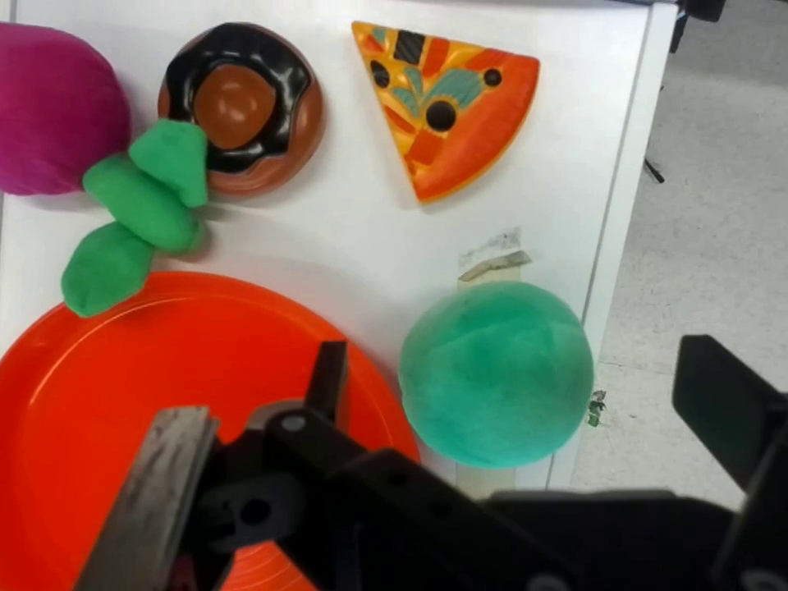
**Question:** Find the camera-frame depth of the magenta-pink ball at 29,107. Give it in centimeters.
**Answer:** I'd estimate 19.8 cm.

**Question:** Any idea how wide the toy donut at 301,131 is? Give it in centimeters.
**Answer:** Around 4.3 cm, I'd say.

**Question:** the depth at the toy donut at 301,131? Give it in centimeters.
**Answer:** The depth is 21.5 cm.

